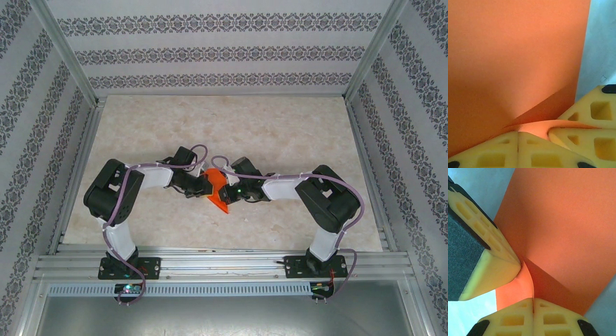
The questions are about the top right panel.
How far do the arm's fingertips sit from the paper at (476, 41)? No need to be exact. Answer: about 6 cm
